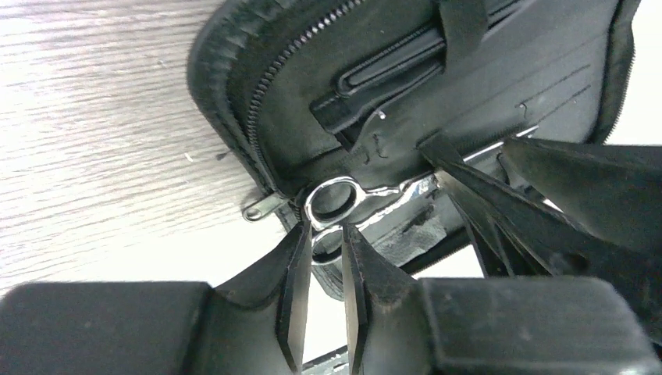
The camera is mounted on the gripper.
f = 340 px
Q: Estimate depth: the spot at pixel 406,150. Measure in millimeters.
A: 168 mm
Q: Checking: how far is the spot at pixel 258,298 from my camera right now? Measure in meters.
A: 0.065 m
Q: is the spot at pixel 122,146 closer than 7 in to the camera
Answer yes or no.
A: Yes
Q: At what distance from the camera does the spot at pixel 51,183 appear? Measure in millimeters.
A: 118 mm
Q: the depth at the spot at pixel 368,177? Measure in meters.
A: 0.166 m
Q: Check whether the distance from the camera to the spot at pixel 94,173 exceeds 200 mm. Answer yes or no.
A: No
